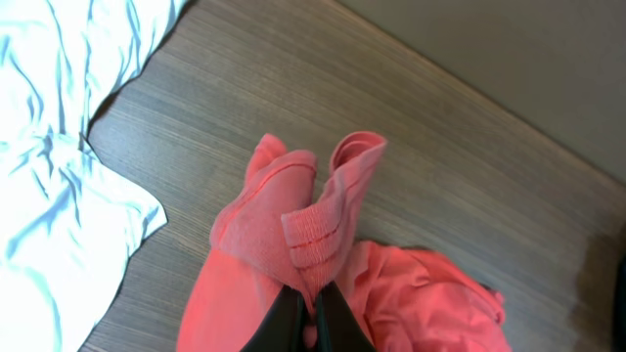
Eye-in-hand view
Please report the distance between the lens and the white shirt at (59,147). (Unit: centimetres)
32.2 centimetres

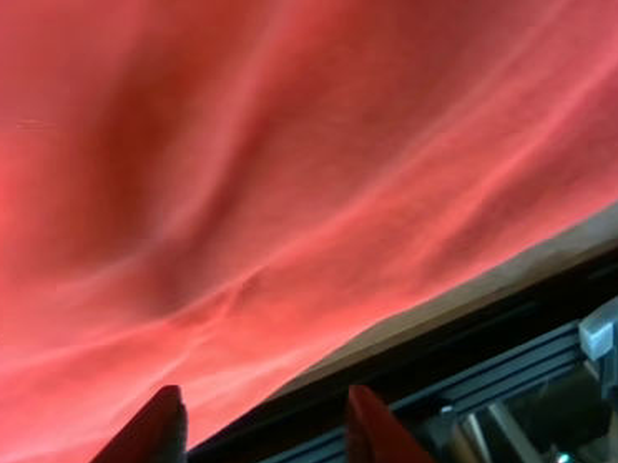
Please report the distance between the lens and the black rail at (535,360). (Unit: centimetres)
22.1 centimetres

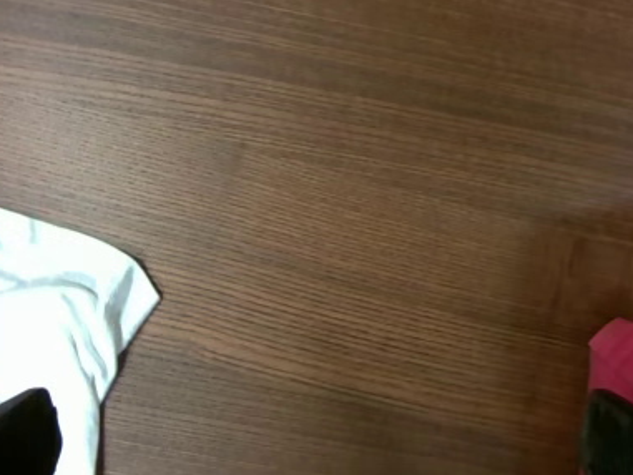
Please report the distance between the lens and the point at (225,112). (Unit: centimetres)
25.0 centimetres

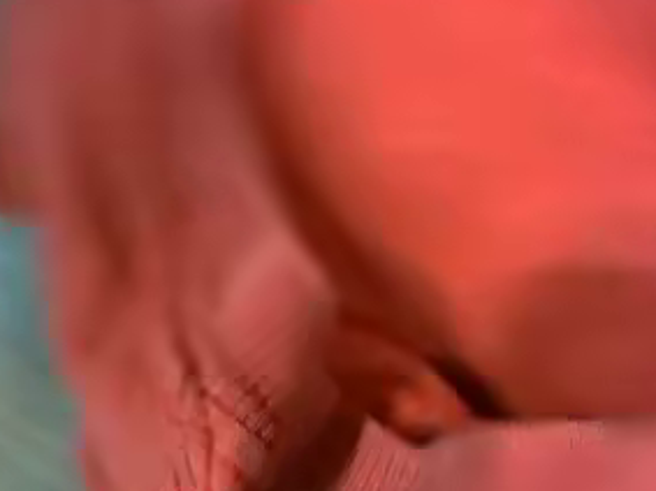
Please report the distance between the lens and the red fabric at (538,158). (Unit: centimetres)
14.4 centimetres

